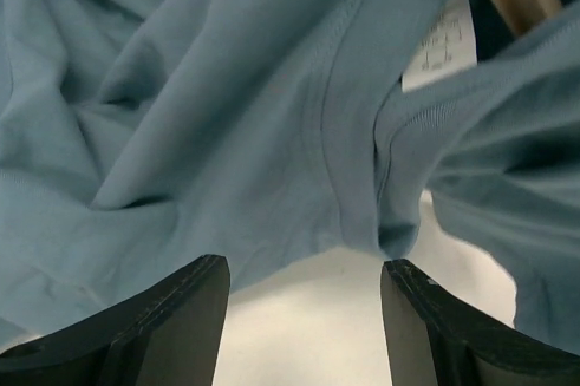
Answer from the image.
the cloth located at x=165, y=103 lateral offset from jaws: 5.0 centimeters to the left.
forward reach from the fingertips to the cloth: 5.3 centimeters.
